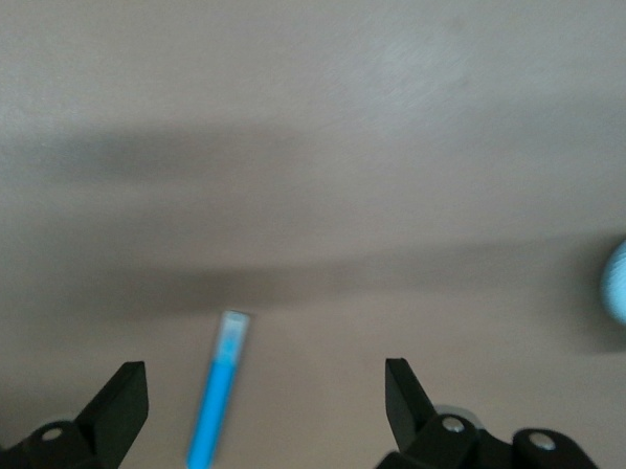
What's the forward offset of the marker from the fingertips along the tool axis? [cm] Roughly is fine. Reply in plain English. Only counting the approach direction, the marker is forward of the fingertip plane by 11 centimetres.
sideways offset the marker vs gripper
[cm] Roughly is fine. Reply in plain English. Measured left/right from the fingertips, the marker sits 4 centimetres to the left.
In the wrist-mounted camera's picture, how far above or below the tool's aim does the marker appear? [cm] Roughly is fine. Reply in plain English. In tool coordinates, the vertical delta from the gripper's pointing axis to the marker is 8 centimetres down.
